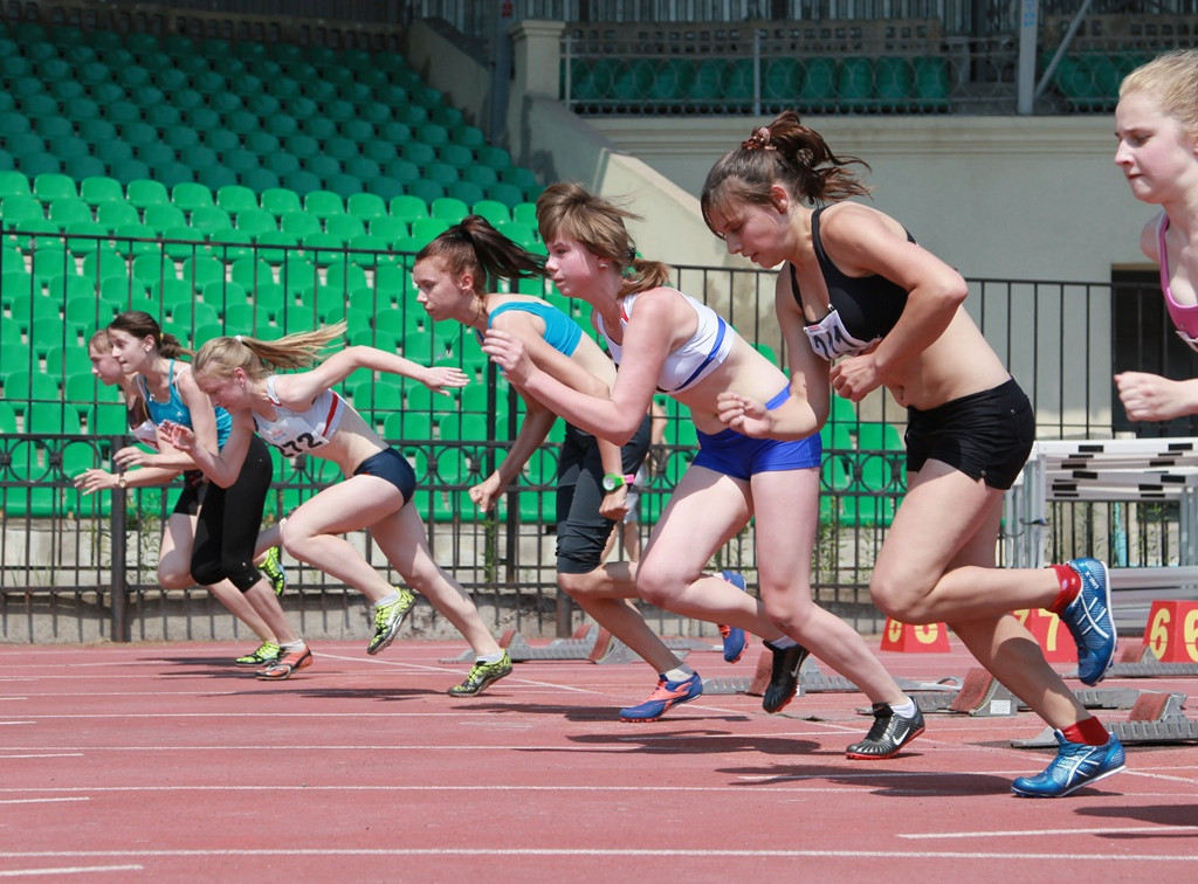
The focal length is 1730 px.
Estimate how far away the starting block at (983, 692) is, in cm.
619.9
